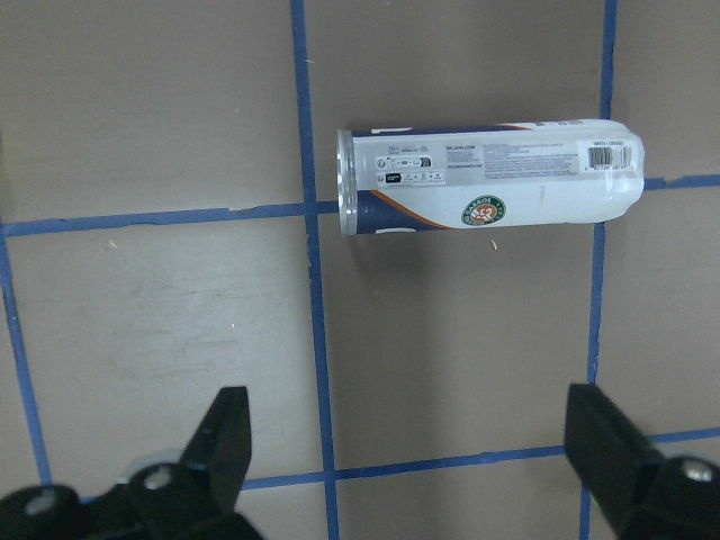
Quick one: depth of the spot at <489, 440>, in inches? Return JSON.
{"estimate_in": 16.4}

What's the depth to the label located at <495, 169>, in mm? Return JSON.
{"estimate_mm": 315}

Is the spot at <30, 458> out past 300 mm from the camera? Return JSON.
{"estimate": true}

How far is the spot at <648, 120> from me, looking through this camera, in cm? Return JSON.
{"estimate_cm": 36.6}

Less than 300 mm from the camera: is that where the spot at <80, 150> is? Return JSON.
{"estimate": false}

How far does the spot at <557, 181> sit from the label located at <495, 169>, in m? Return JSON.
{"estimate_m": 0.044}

